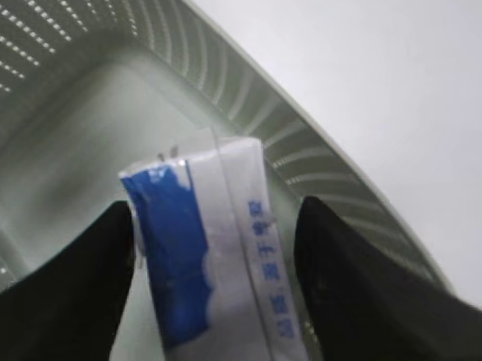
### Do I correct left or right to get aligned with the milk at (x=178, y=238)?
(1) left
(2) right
(1)

